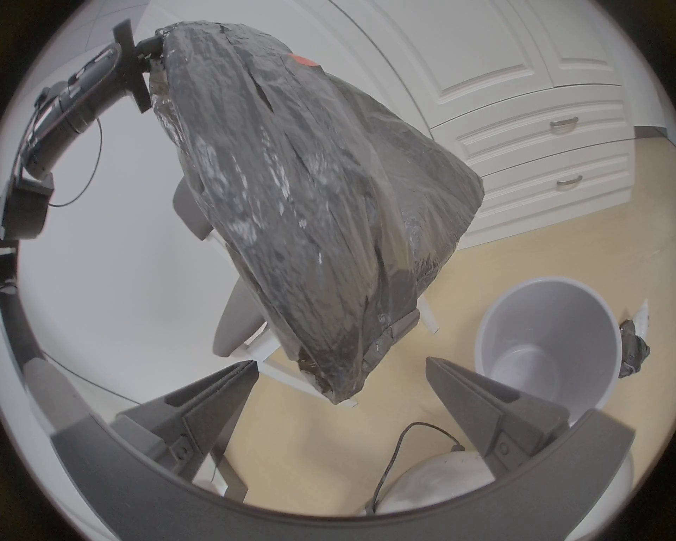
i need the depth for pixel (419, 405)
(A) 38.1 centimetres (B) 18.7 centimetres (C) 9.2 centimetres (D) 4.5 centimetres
A
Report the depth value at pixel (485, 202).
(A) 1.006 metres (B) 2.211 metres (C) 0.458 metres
C
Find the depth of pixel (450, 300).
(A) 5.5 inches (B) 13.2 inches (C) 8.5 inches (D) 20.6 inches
D
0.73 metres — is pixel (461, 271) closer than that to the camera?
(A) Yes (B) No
A
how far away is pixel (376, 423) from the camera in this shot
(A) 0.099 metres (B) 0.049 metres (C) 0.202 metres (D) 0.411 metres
D
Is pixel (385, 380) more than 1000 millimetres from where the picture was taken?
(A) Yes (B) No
B
